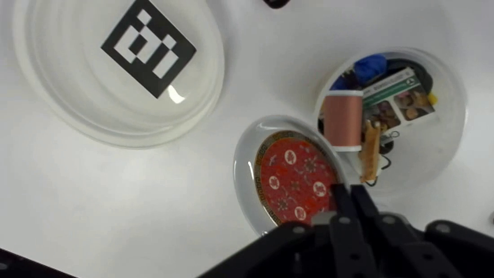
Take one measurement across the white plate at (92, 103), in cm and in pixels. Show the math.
Actual span: about 14.9 cm
Opposite edges: (23, 74), (224, 74)
Span in pixels = 224 - 23 = 201 px
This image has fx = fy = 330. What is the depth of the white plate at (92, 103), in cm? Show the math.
Distance from the camera = focal length * actual span / span in pixels = 330 * 14.9 / 201 = 24.5 cm
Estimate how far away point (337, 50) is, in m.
0.28
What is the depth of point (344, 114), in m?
0.24
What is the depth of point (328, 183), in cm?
20.4
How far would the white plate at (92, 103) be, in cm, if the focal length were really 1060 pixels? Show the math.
Distance from the camera = focal length * actual span / span in pixels = 1060 * 14.9 / 201 = 78.6 cm
